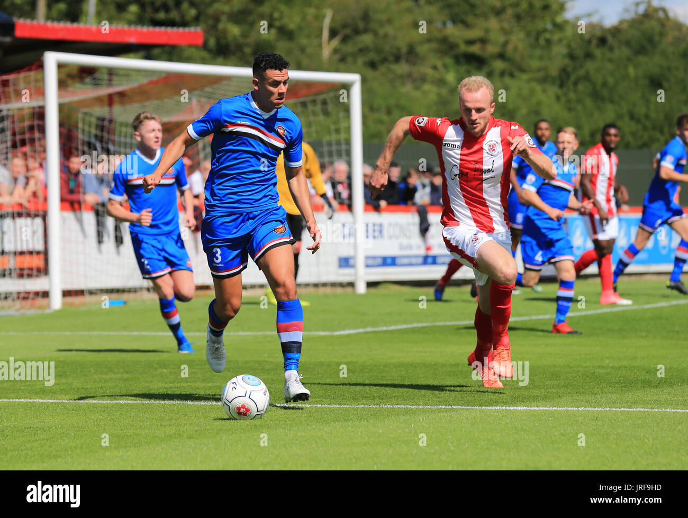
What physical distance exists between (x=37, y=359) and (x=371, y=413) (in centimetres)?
502

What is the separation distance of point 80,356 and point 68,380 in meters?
1.86

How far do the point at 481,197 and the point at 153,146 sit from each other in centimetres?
425

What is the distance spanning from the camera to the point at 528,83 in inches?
2015

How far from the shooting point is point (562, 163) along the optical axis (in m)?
12.2

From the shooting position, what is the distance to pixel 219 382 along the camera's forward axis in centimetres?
812

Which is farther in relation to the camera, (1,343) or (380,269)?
(380,269)

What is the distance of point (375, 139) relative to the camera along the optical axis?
139ft

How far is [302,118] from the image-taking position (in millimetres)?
21750

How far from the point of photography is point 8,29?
16875 mm

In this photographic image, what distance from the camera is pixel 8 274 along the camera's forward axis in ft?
53.2

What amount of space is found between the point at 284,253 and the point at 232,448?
197 centimetres

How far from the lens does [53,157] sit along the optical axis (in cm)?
1541

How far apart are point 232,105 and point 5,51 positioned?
1555 cm

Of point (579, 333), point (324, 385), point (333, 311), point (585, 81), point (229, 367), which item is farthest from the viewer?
point (585, 81)

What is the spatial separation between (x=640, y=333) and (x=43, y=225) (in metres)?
9.93

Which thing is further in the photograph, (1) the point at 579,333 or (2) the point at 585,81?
(2) the point at 585,81

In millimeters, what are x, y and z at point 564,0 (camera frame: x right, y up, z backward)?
(13015, 15249, -59281)

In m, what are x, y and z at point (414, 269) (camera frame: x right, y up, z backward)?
(1.39, -0.20, -19.86)

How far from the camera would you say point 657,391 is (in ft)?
23.2

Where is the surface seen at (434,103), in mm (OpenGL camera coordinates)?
(4291, 7400, -47750)
